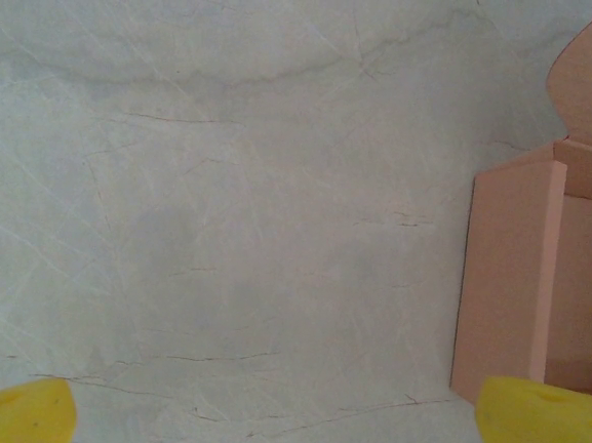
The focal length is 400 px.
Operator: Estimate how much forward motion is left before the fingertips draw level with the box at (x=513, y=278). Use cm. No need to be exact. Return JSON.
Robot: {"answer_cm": 7}
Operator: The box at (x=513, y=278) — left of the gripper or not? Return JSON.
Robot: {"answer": false}
